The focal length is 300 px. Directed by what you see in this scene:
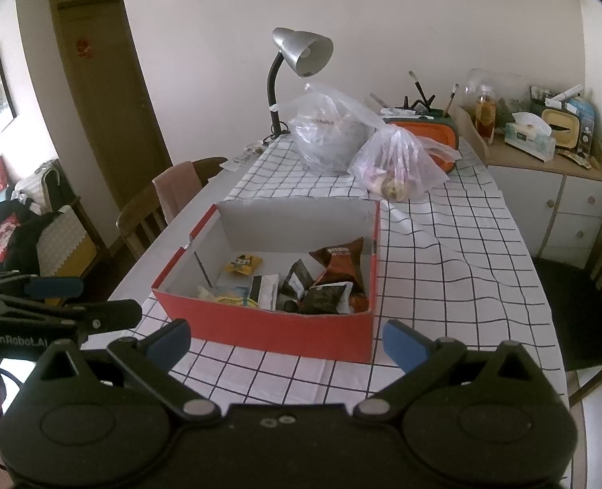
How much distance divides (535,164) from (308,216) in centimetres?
71.9

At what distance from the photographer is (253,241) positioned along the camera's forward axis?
0.534 meters

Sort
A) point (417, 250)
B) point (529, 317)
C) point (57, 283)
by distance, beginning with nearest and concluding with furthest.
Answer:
point (57, 283)
point (529, 317)
point (417, 250)

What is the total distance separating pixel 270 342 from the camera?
35.4 centimetres

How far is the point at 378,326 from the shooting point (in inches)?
15.05

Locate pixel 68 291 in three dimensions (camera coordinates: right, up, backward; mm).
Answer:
(-198, -39, -193)

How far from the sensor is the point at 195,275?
1.464 ft

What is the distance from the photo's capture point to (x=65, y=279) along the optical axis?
19.0cm

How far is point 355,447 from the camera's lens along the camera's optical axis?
0.044 metres

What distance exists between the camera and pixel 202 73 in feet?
3.335

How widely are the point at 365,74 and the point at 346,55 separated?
0.305 ft

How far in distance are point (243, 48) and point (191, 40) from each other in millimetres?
236

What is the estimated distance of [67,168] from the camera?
5.109 feet

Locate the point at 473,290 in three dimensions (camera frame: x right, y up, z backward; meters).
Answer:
(0.259, -0.066, -0.385)

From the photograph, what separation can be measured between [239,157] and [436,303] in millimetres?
791

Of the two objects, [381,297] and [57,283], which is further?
[381,297]

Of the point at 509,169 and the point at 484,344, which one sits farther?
the point at 509,169
